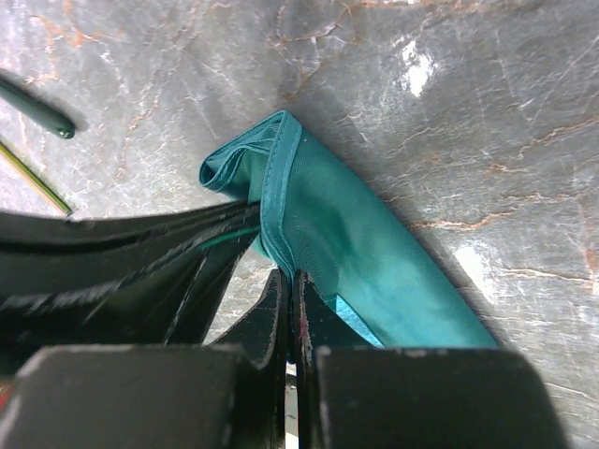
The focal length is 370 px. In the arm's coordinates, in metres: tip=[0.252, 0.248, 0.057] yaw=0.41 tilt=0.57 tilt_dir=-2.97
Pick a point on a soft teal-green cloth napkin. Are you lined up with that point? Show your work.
Soft teal-green cloth napkin: pixel (328, 228)
Where the gripper would land: (313, 251)
Gap right in the picture ≈ 0.002 m
Gap up in the picture ≈ 0.008 m
Picture right, in the arm's axes = (cos(yaw), sin(yaw)) = (cos(0.41), sin(0.41)) = (0.917, 0.399)
Picture up, in the arm's axes = (-sin(yaw), cos(yaw)) = (-0.399, 0.917)
Move = gap right × picture right + gap up × picture up = 0.002 × (0.917, 0.399) + 0.008 × (-0.399, 0.917) = (-0.001, 0.008) m
Target = tip + move = (0.252, 0.248) + (-0.001, 0.008) = (0.251, 0.256) m
Length of the move = √((-0.001)² + 0.008²) = 0.008 m
Lined up (within 0.02 m)? 0.008 < 0.02, so yes
